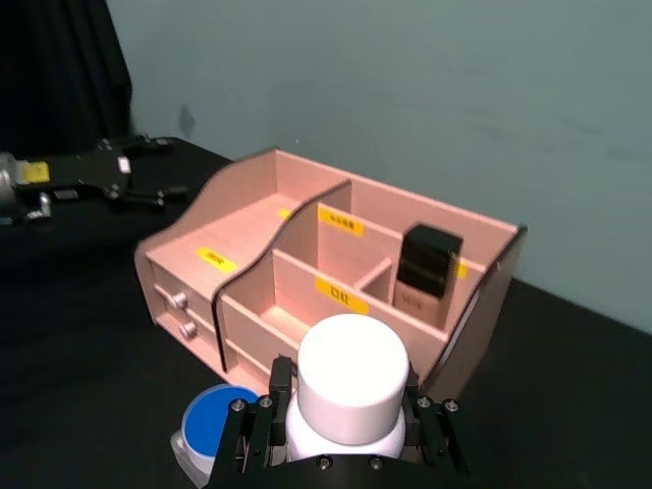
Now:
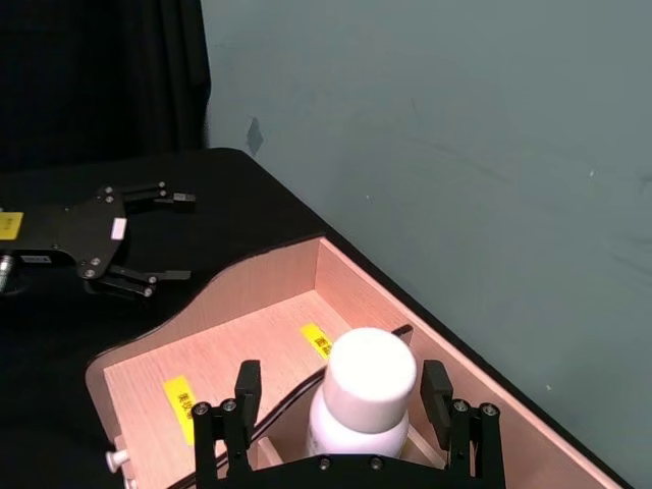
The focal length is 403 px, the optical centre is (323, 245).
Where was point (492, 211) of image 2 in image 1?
[390, 121]
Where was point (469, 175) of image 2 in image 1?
[369, 100]
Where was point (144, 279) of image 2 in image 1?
[154, 195]
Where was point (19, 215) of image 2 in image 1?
[44, 164]
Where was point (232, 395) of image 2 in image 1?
[244, 249]
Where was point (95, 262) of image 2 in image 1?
[115, 187]
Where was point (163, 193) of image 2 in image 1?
[147, 140]
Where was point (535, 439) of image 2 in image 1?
[432, 211]
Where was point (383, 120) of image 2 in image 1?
[298, 76]
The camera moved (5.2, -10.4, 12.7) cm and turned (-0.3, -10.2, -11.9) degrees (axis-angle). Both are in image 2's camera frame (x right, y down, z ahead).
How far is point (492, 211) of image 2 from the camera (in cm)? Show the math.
Same point in image 1: (390, 121)
Lens distortion: small
Without the rotation = (390, 121) rotated by (0.3, 10.2, 11.9) degrees = (493, 137)
Parallax in y = 137 − 211 = -74 px
Pixels from centre = 137 − 245 = -108 px
Depth = (focal length × move down − pixels from centre × move ahead) ÷ parallax = (403 × (-10.4) − (-108) × 12.7) ÷ (-74) = (-4191.2 − (-1371.6)) ÷ (-74) = -2819.6 ÷ (-74) = 38.1 cm
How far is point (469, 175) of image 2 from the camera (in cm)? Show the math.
Same point in image 1: (369, 100)
Lens distortion: small
Without the rotation = (369, 100) rotated by (0.3, 10.2, 11.9) degrees = (475, 112)
Parallax in y = 112 − 175 = -63 px
Pixels from centre = 112 − 245 = -133 px
Depth = (focal length × move down − pixels from centre × move ahead) ÷ parallax = (403 × (-10.4) − (-133) × 12.7) ÷ (-63) = (-4191.2 − (-1689.1)) ÷ (-63) = -2502.1 ÷ (-63) = 39.7 cm
